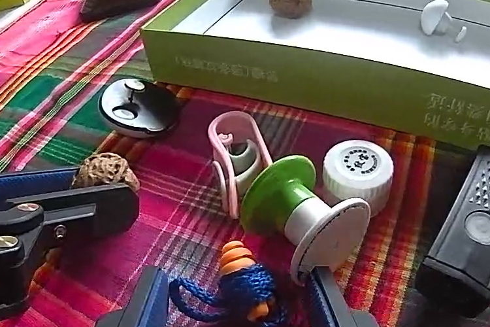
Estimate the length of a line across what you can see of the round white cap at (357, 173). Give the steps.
Actual size ≈ 2.7 cm
Edges: (323, 162), (391, 185)
Apparent size = √((391 - 323)² + (185 - 162)²) = 72 px
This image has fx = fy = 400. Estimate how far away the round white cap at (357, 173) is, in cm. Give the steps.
Distance = focal length × actual size / apparent size = 400 × 2.7 / 72 = 15.0 cm
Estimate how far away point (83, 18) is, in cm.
32.6
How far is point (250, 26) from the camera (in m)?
0.265
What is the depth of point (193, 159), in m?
0.186
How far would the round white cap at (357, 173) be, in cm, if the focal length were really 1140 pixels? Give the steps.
Distance = focal length × actual size / apparent size = 1140 × 2.7 / 72 = 42.8 cm
